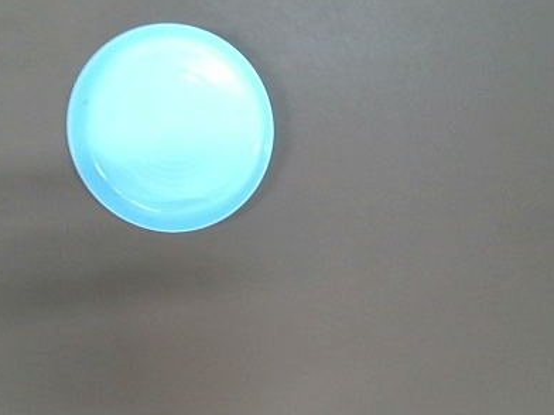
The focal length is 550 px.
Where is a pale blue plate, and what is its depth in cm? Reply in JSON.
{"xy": [170, 110], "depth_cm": 50.1}
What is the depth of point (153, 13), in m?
0.480
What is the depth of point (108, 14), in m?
0.479
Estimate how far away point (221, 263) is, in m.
0.545
